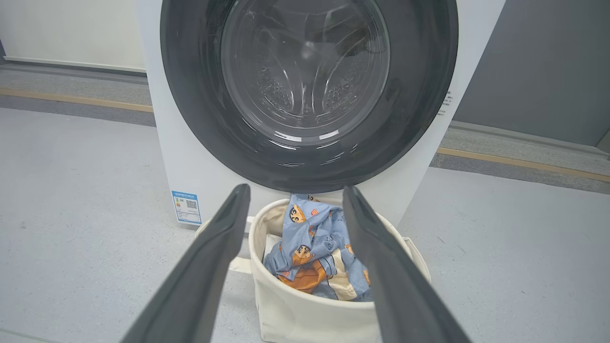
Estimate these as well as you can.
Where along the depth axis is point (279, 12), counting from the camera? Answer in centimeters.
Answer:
41 centimeters.
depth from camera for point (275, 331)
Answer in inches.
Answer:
19 inches.
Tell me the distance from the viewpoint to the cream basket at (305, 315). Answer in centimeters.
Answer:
42 centimeters.
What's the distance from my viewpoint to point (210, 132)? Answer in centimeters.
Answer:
49 centimeters.
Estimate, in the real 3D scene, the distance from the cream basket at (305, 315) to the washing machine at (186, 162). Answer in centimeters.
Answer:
45 centimeters.
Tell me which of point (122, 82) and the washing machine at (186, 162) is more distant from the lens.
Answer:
Point (122, 82).
